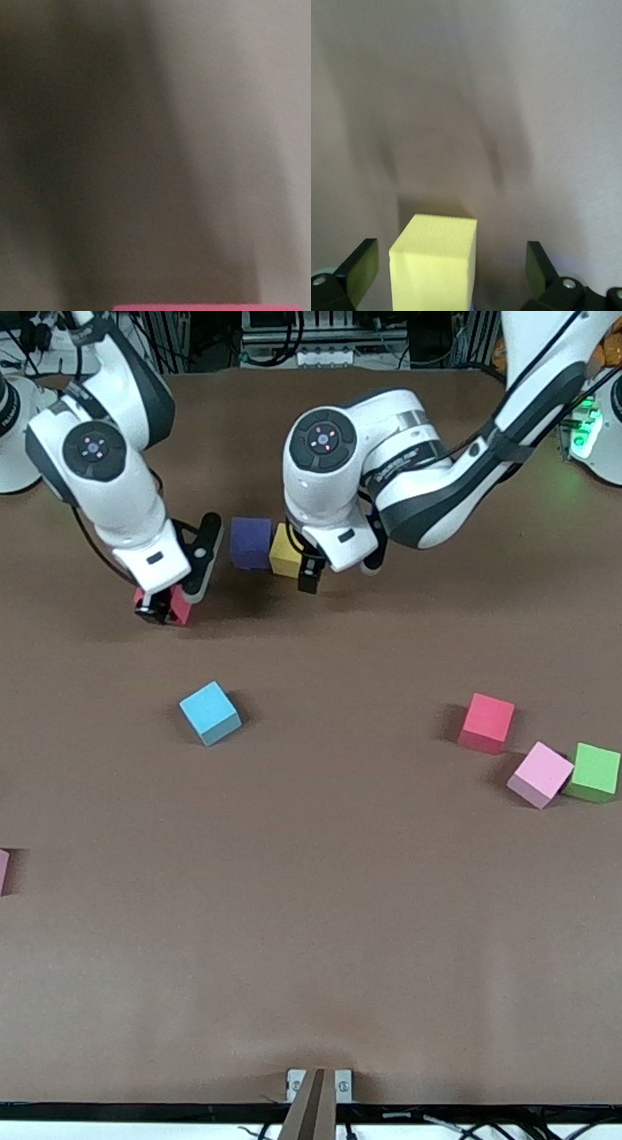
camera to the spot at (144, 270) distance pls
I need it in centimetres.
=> 20.1
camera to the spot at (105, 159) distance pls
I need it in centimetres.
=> 20.4
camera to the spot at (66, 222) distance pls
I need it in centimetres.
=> 20.7
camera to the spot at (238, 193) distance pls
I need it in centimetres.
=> 19.3
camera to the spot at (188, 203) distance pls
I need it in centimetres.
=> 19.7
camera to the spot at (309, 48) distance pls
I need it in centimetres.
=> 18.7
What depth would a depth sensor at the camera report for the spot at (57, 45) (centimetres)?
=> 20.7
